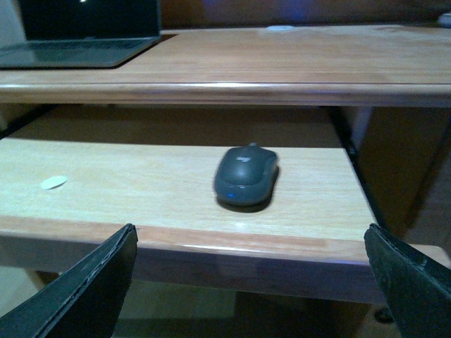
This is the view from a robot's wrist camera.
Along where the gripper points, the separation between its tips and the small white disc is 19 centimeters.
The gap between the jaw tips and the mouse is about 16 centimeters.
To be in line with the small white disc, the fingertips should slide 21 centimeters left.
